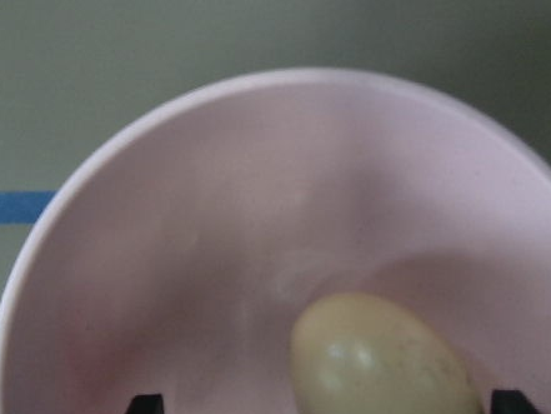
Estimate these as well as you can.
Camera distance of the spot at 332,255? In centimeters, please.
17

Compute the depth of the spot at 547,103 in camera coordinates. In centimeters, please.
17

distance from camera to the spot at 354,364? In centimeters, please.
14

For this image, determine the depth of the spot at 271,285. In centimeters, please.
17

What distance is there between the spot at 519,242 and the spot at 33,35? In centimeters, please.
15

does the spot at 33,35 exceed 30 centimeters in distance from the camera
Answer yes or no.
No

